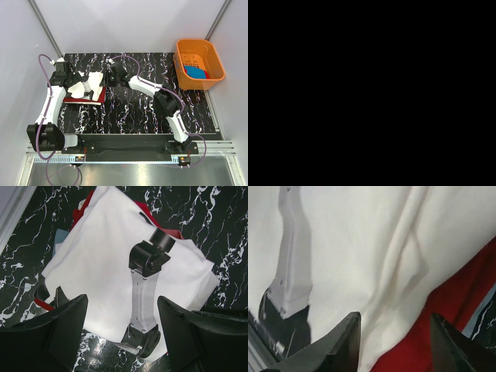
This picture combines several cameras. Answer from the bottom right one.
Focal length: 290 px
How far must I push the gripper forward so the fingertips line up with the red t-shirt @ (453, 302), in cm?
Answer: About 1.8 cm, forward only.
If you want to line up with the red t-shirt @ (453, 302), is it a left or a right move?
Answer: Right, that's it.
